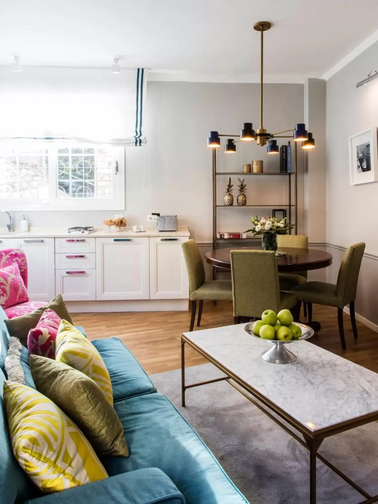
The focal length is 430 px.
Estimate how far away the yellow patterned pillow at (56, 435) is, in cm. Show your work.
Edges: (4, 381), (82, 485)
True size ≈ 32.7 cm
Apparent size = √((82 - 4)² + (485 - 381)²) = 130 px
Depth = focal length × true size / apparent size = 430 × 32.7 / 130 = 108.2 cm
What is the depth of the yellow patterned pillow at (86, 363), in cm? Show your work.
Edges: (61, 319), (112, 403)
True size ≈ 37.1 cm
Apparent size = √((112 - 61)² + (403 - 319)²) = 98 px
Depth = focal length × true size / apparent size = 430 × 37.1 / 98 = 162.8 cm
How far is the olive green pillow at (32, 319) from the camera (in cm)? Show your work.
Edges: (10, 335), (67, 308)
True size ≈ 32.8 cm
Apparent size = √((67 - 10)² + (335 - 308)²) = 63 px
Depth = focal length × true size / apparent size = 430 × 32.8 / 63 = 223.9 cm
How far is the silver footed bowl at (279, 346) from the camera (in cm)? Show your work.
Edges: (245, 331), (314, 331)
True size ≈ 32.4 cm
Apparent size = 314 - 245 = 69 px
Depth = focal length × true size / apparent size = 430 × 32.4 / 69 = 201.9 cm
